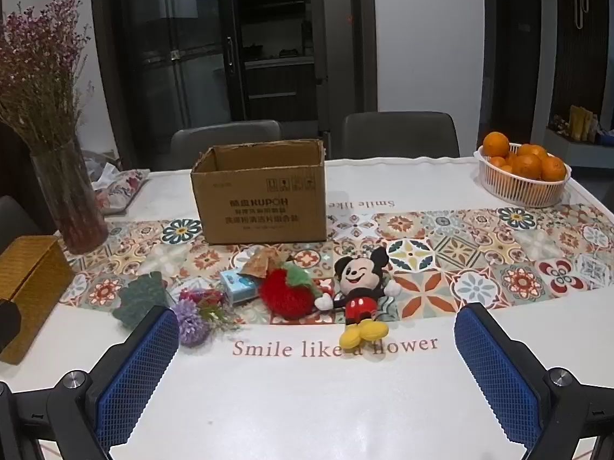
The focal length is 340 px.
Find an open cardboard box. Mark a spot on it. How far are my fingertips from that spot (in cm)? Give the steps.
Where the fingertips would meet: at (318, 302), depth ~ 12.9 cm
Open cardboard box: at (260, 192), depth ~ 56.0 cm
Ahead = object depth - fingertip depth = 56.0 - 12.9 = 43.1 cm
Right of the fingertips ~ -9.4 cm
Down from the fingertips ~ -6.6 cm
Total distance = sqrt(ahead**2 + right**2 + down**2) = sqrt(43.1**2 + (-9.4)**2 + (-6.6)**2) = 44.6 cm
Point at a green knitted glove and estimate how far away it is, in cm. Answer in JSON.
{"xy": [141, 299], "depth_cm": 44.3}
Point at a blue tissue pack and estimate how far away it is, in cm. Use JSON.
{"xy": [238, 286], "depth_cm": 47.3}
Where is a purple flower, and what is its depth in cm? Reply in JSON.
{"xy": [190, 322], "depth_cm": 40.1}
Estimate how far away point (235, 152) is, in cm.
67.4
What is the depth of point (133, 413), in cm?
7.2
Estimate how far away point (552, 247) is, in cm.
53.9
